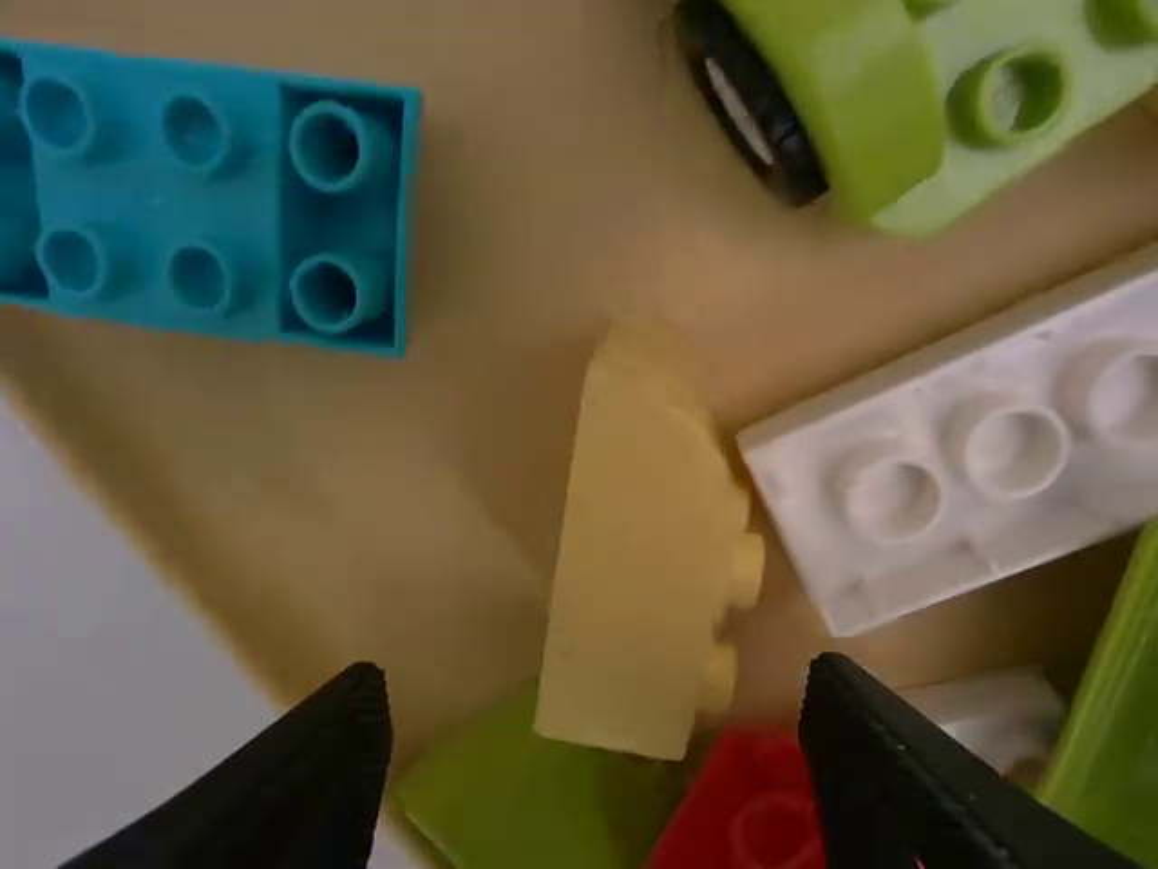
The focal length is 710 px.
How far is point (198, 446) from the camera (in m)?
0.119
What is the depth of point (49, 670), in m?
0.144
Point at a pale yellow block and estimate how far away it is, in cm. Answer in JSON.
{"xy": [634, 562], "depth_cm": 8.4}
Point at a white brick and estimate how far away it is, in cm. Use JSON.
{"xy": [959, 435], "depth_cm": 9.4}
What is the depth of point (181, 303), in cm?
9.0
